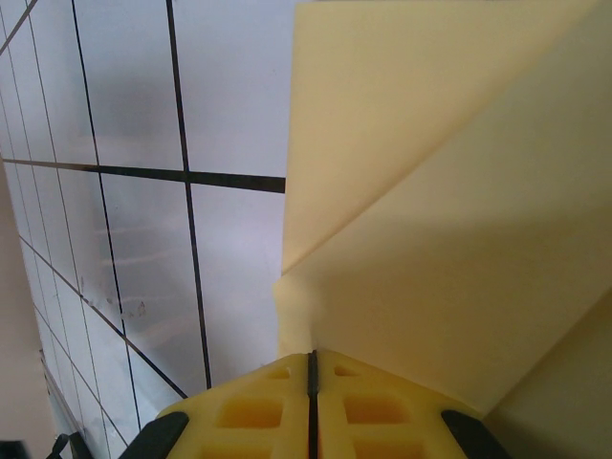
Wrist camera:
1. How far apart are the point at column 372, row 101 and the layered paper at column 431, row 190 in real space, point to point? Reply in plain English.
Straight-line distance, the point at column 372, row 101 to the layered paper at column 431, row 190: 2.0cm.
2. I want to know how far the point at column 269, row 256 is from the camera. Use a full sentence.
The point at column 269, row 256 is at a depth of 10.4cm.
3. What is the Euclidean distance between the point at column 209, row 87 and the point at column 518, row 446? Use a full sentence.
Taking depth into account, the point at column 209, row 87 and the point at column 518, row 446 are 11.2cm apart.
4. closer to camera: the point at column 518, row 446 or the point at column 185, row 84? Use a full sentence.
Looking at the point at column 518, row 446 and the point at column 185, row 84, the camera sits closer to the point at column 518, row 446.
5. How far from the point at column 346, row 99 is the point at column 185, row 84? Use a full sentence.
The segment joining the point at column 185, row 84 and the point at column 346, row 99 has a length of 6.8cm.
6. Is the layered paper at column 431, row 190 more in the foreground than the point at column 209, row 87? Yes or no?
yes
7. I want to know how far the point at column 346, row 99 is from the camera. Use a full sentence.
The point at column 346, row 99 has a depth from the camera of 7.5cm.
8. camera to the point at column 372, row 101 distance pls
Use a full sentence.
The distance between the lens and the point at column 372, row 101 is 7.1cm.
